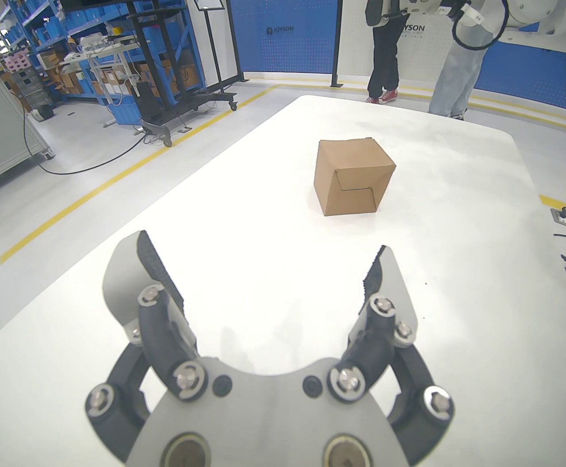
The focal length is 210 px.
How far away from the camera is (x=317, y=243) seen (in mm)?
290

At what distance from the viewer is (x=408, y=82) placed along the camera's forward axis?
2366 millimetres

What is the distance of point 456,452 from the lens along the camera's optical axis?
14.4 centimetres

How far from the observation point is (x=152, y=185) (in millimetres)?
1484

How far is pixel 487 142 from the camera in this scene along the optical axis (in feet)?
1.498

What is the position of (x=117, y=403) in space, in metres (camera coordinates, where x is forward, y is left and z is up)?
(0.058, 0.045, -0.049)

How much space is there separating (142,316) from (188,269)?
210mm

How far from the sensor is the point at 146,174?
1.594 m

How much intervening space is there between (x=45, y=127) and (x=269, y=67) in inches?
136.28

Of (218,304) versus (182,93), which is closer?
(218,304)

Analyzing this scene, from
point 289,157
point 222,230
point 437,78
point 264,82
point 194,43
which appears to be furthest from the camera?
point 264,82

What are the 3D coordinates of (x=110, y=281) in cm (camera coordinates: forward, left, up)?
(7.7, 6.0, -1.7)

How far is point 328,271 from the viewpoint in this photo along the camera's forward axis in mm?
260

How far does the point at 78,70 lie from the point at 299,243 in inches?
191.54

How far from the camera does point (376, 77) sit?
197.7 cm

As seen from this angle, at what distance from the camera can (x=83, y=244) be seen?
1.125 meters

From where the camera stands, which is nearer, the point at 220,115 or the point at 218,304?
the point at 218,304

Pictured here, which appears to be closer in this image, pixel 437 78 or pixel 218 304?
pixel 218 304

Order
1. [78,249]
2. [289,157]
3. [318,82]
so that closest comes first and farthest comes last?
[289,157] → [78,249] → [318,82]

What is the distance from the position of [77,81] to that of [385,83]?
4748 mm

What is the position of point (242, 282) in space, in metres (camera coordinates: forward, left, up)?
(0.255, 0.033, -0.054)

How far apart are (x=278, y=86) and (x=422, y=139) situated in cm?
325.4

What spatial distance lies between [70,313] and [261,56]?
3869mm
